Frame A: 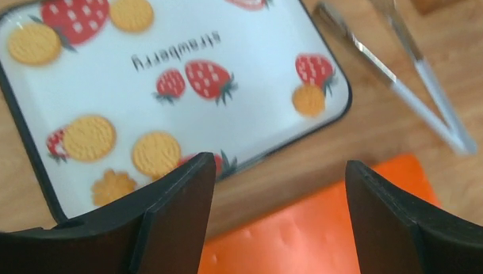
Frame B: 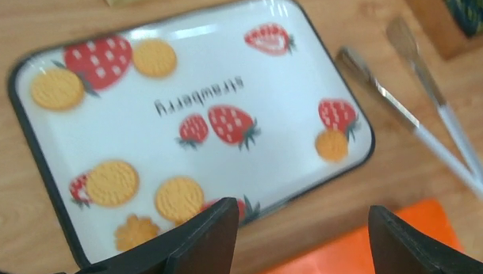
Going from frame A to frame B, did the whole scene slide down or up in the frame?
down
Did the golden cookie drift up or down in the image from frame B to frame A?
up
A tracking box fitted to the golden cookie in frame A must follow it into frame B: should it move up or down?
down
